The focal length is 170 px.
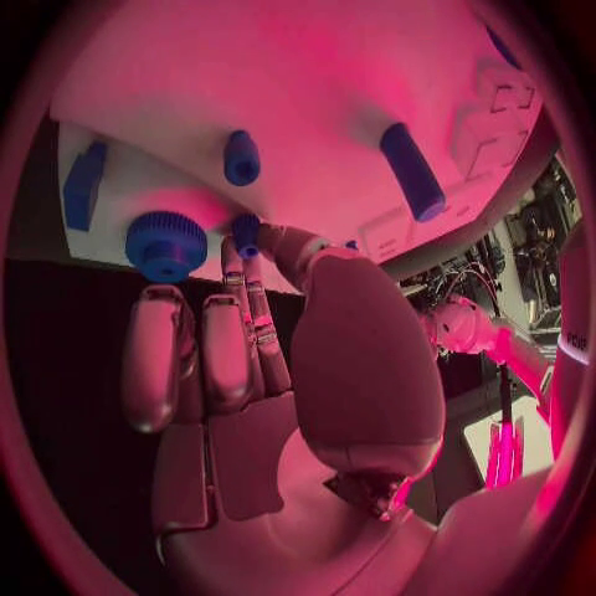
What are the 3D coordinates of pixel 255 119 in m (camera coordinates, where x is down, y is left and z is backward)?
(-0.053, 0.014, -0.048)

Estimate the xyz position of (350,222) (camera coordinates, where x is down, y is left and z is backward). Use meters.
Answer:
(-0.058, -0.055, -0.149)

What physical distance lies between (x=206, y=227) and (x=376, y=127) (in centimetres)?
11.2

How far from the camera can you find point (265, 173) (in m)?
0.074

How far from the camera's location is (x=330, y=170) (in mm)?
81

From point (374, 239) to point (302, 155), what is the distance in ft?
0.459

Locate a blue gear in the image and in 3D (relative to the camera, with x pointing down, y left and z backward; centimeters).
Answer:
[164,243], at (-2.7, 8.0, -8.4)

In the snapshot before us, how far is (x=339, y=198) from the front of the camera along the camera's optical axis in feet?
0.354

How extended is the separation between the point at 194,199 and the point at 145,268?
5.4 cm

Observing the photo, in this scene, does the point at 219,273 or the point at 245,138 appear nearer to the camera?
the point at 245,138

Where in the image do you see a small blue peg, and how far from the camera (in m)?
(247, 229), 0.104 m

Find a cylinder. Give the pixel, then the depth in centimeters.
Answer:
(411,169), 5.3 centimeters

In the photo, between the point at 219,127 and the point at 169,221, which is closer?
the point at 219,127

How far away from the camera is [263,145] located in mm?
59

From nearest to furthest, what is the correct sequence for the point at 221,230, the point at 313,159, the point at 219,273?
the point at 313,159 < the point at 221,230 < the point at 219,273

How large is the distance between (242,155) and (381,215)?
0.146 m

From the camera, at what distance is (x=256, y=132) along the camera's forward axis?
0.172ft

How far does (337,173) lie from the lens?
84 mm

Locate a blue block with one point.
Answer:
(83, 185)

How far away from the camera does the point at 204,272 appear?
162 millimetres

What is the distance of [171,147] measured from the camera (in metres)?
0.044
